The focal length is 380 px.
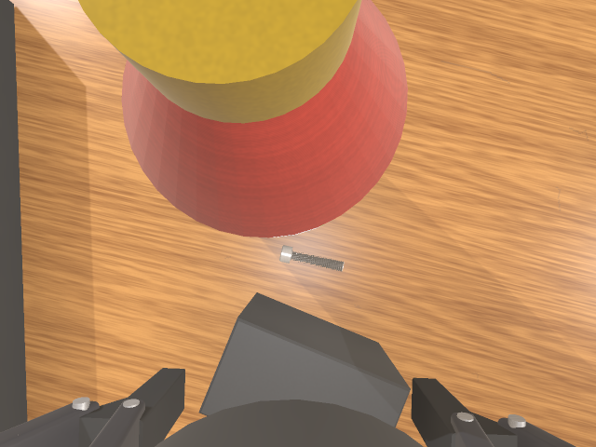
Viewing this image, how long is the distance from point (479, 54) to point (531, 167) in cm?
5.8

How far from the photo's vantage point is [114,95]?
183 millimetres

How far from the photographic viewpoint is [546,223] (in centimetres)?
17.9

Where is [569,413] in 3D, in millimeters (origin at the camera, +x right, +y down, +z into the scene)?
(125, 87, 177)

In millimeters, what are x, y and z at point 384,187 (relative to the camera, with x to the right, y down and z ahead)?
(40, -17, 180)

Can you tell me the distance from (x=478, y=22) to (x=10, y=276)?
0.245 m

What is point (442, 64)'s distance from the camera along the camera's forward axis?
181 millimetres

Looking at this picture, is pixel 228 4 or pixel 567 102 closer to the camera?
pixel 228 4

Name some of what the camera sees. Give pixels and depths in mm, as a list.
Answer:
- bolt [320, 261]: 175 mm
- bottle [255, 84]: 37 mm
- box [303, 364]: 125 mm

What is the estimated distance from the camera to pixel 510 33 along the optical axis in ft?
0.595

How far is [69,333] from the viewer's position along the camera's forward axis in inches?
7.11

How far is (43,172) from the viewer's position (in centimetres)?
18.2

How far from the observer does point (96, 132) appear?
183 millimetres

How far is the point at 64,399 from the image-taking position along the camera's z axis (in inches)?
7.08

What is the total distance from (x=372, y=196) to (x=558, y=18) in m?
0.121

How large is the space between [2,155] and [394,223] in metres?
0.180

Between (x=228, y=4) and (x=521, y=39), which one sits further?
(x=521, y=39)
